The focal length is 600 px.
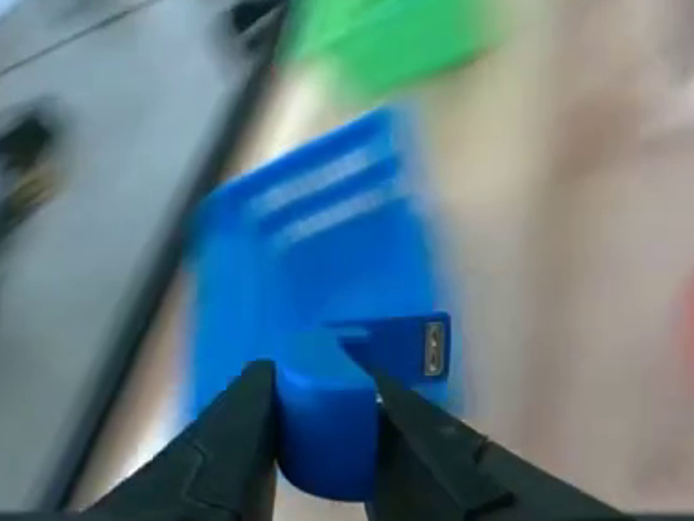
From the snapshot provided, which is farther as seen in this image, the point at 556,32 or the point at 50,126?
the point at 50,126

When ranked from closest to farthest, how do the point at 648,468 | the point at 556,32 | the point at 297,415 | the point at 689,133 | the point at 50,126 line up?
the point at 297,415 → the point at 648,468 → the point at 689,133 → the point at 556,32 → the point at 50,126

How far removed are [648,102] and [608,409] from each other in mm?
152

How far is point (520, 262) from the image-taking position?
0.28 metres

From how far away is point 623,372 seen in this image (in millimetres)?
233

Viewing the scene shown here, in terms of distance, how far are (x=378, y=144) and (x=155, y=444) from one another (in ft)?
0.66

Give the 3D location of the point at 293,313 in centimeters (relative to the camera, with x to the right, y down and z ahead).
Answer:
(-3.0, 2.9, 32.4)

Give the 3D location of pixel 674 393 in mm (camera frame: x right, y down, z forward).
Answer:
(112, 46, 221)

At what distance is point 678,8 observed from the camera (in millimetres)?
325

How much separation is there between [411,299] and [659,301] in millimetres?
101

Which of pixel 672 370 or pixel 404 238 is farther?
pixel 404 238

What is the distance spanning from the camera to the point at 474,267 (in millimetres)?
290

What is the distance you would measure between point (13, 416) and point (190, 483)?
2.18 meters

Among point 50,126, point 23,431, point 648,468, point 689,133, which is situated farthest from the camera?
point 50,126

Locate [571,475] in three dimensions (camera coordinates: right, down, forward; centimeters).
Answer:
(7.8, 7.6, 21.9)

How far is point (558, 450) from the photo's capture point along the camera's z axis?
0.23 metres

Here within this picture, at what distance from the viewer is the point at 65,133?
3.03 meters

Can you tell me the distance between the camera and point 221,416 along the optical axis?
3.14 inches

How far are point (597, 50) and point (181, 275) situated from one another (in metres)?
0.27

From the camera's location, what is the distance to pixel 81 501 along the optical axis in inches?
12.42

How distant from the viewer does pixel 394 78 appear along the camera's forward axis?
39.0 centimetres

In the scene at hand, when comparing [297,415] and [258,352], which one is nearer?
[297,415]

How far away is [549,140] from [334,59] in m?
0.14
